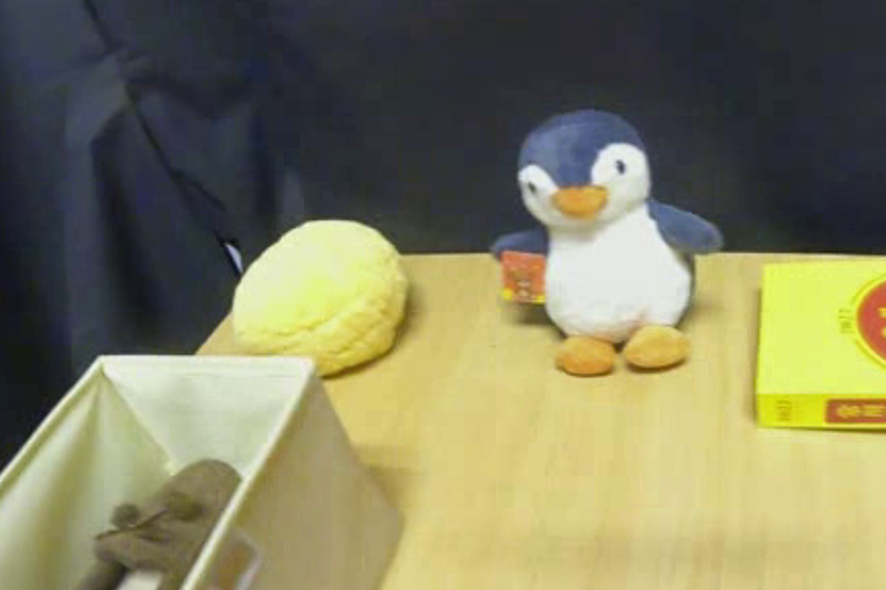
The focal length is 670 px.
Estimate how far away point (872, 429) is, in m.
0.418
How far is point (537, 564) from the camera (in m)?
0.401
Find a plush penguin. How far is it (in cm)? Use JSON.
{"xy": [613, 243], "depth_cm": 48.5}
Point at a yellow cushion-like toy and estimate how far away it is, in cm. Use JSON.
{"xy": [323, 290], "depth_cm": 53.8}
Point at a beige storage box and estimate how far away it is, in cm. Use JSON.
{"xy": [160, 413], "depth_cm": 41.4}
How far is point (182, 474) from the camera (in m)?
0.416
